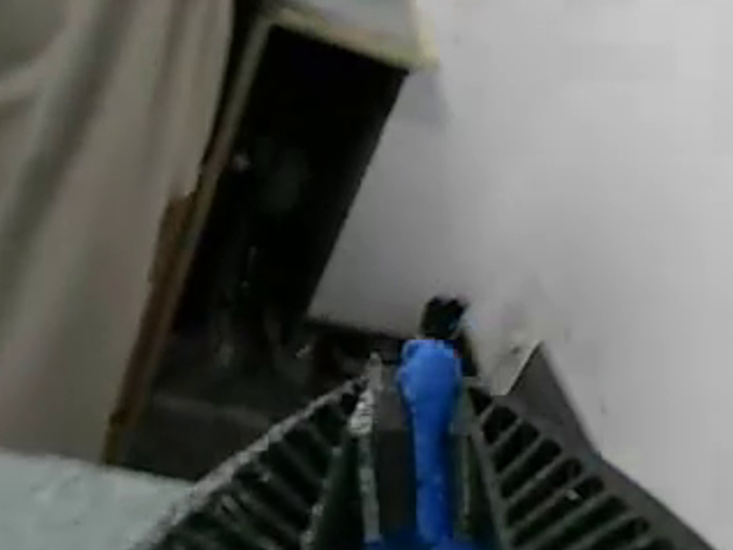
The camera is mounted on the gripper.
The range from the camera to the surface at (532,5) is one hundred fifty-four centimetres.
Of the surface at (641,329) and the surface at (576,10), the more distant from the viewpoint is the surface at (576,10).
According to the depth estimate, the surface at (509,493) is eleven centimetres from the camera.
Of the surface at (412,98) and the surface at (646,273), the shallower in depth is the surface at (646,273).
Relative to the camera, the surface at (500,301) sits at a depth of one hundred fifty-three centimetres.
